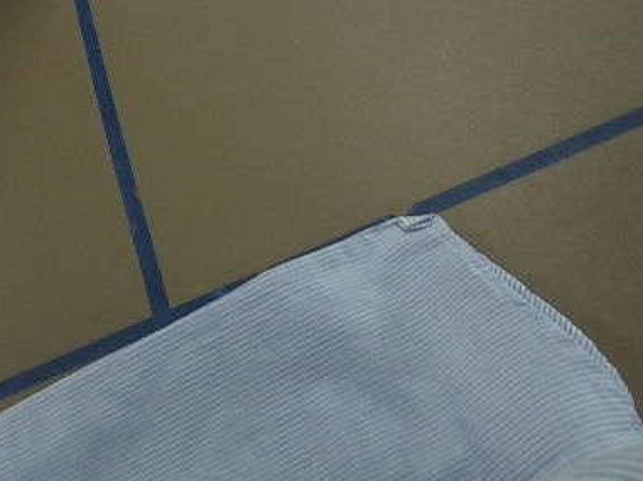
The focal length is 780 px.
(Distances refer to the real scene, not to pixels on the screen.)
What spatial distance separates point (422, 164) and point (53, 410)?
21.8 centimetres

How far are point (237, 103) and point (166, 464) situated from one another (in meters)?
0.209

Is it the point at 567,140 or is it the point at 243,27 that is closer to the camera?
the point at 567,140

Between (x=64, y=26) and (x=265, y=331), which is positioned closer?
(x=265, y=331)

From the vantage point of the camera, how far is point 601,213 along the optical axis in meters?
0.362

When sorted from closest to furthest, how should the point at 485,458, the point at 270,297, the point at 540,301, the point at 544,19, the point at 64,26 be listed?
the point at 485,458
the point at 540,301
the point at 270,297
the point at 544,19
the point at 64,26

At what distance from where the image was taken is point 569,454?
12.09 inches

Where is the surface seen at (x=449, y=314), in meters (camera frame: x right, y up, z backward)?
(0.055, -0.032, -0.337)

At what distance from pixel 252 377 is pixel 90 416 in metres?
0.080

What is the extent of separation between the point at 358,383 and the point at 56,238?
0.199 metres

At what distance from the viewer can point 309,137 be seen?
42.6cm

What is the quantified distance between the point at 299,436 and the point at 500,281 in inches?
4.39

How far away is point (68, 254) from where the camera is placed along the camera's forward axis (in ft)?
1.393

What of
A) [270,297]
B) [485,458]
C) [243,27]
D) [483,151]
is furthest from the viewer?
[243,27]

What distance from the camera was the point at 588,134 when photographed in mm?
385

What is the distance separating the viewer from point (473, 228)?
1.226 feet

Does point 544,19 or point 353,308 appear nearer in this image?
point 353,308

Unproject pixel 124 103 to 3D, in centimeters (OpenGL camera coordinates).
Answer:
(-12.0, 8.3, -47.4)

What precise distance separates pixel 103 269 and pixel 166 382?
0.083m

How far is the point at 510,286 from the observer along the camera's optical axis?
34.6cm

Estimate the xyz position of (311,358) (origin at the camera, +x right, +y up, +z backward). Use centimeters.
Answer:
(-0.5, -5.3, -35.0)

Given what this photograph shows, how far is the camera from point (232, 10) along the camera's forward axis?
49.4cm

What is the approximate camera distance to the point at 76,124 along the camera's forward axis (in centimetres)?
47.5
